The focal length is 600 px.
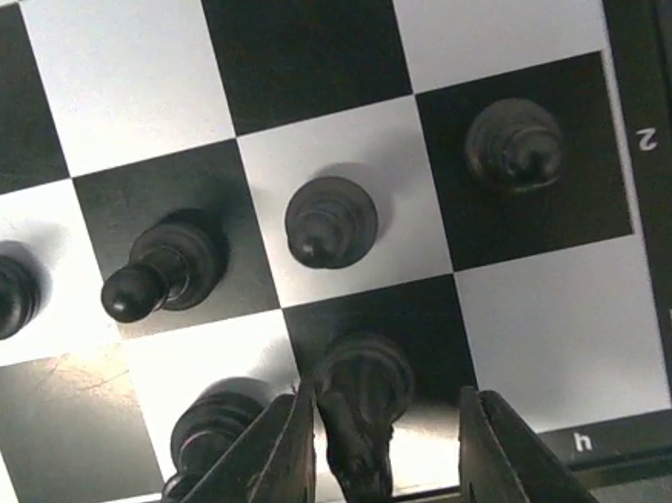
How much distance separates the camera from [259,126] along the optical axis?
10.3cm

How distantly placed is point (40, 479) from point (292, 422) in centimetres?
7.0

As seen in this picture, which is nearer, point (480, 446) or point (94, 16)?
point (480, 446)

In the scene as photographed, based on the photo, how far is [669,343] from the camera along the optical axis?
10.3 cm

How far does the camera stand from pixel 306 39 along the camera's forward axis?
99mm

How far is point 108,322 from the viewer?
0.115m

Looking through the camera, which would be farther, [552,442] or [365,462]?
[552,442]

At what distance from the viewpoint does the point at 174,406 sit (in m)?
0.117

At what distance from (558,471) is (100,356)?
0.280 feet

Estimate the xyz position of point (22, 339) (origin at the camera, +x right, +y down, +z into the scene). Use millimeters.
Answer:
(-59, 16, 118)

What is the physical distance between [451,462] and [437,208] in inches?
1.87

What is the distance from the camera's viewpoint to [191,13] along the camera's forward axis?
0.100 metres

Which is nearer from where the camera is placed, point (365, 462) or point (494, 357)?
point (365, 462)

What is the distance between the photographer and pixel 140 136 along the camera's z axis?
0.106 m

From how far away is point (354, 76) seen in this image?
3.91 inches

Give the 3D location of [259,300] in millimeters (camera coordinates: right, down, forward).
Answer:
(-14, 9, 110)

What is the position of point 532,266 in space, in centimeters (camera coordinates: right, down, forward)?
(3.4, 0.3, 10.3)

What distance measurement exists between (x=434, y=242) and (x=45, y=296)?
7.2 cm

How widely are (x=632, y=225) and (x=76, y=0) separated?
0.102 metres

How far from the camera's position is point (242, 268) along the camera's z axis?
109 mm

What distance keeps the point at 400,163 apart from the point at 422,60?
0.057 feet
